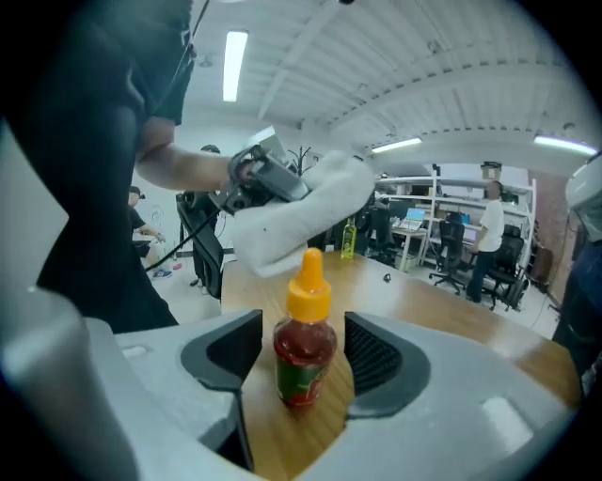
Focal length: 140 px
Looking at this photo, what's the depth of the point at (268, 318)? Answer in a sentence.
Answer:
I'd say 0.26 m.
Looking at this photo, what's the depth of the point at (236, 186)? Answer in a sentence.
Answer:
I'd say 0.20 m.
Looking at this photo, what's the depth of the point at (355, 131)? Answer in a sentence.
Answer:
I'd say 2.79 m.
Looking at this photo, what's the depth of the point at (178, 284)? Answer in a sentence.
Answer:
I'd say 1.51 m.
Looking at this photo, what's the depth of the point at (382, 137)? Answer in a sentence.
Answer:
I'd say 2.80 m.
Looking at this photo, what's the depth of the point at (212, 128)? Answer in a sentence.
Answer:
I'd say 1.90 m.
